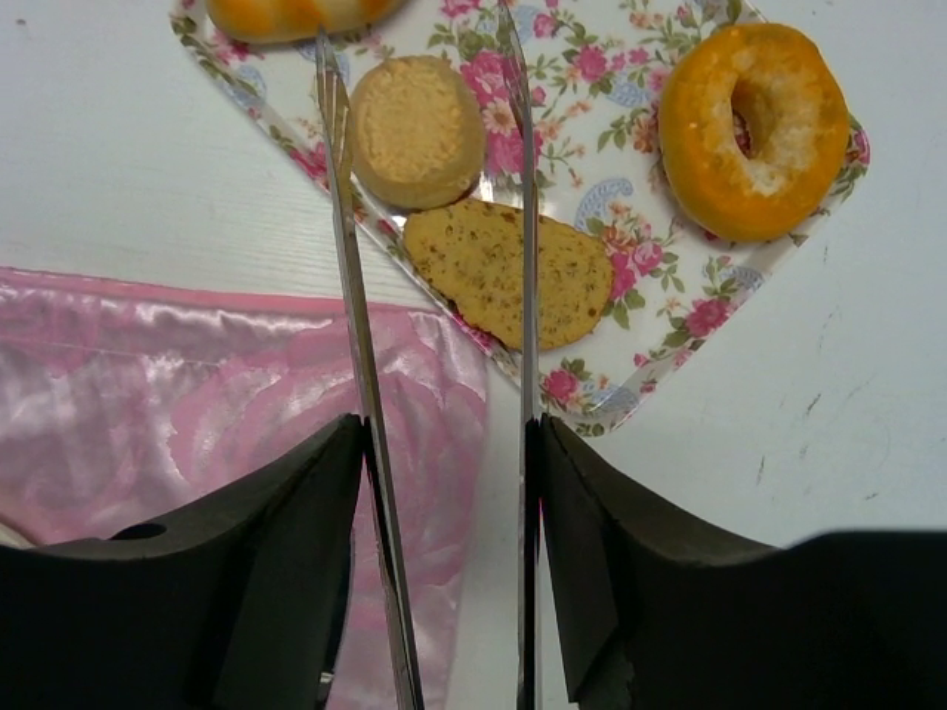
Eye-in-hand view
1. would the bread at 416,130 be more than 30 mm across
yep
2. How far is the tray at 637,318 to the bread at 416,130?
about 141 mm
